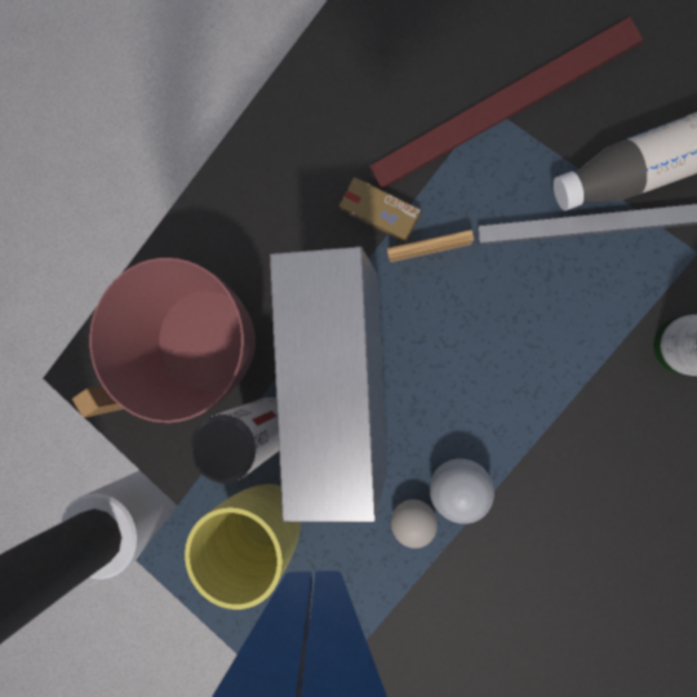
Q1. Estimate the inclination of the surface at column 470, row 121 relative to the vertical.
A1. approx. 90°

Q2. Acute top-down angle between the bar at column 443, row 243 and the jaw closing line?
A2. approx. 9°

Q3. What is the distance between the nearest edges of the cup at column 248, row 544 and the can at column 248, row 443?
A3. approx. 3 cm

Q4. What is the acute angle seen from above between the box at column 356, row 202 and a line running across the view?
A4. approx. 28°

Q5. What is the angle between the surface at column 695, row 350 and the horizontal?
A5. approx. 90°

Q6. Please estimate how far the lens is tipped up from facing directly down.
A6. approx. 8°

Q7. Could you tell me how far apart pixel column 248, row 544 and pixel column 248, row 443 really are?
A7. approx. 18 cm

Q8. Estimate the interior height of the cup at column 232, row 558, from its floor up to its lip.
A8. approx. 10 cm

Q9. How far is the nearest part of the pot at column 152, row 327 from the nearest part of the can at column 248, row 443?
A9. approx. 1 cm

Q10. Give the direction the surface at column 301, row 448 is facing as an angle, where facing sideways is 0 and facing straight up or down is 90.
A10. approx. 90°

